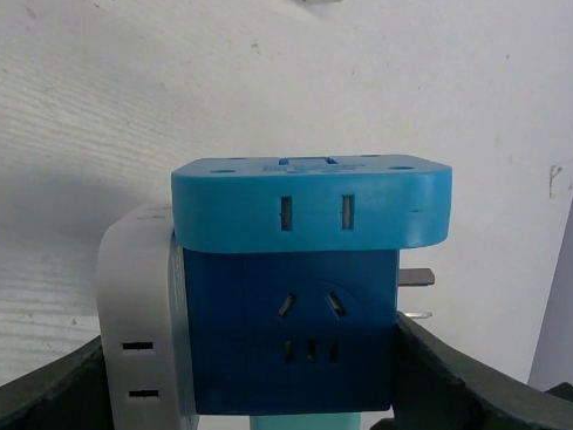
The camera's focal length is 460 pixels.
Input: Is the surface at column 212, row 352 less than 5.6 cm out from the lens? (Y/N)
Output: N
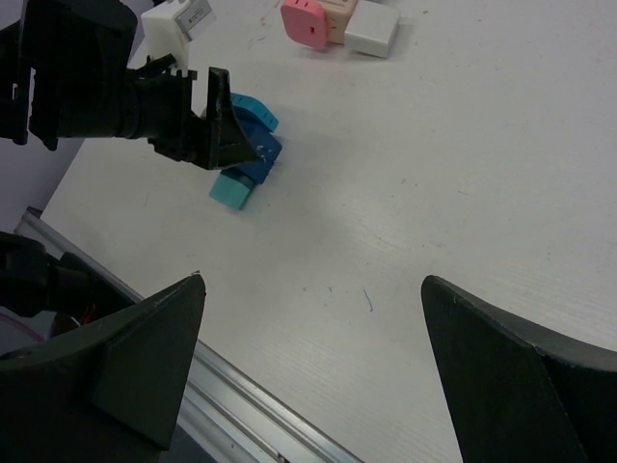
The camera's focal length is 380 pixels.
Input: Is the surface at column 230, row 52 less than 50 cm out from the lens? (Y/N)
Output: N
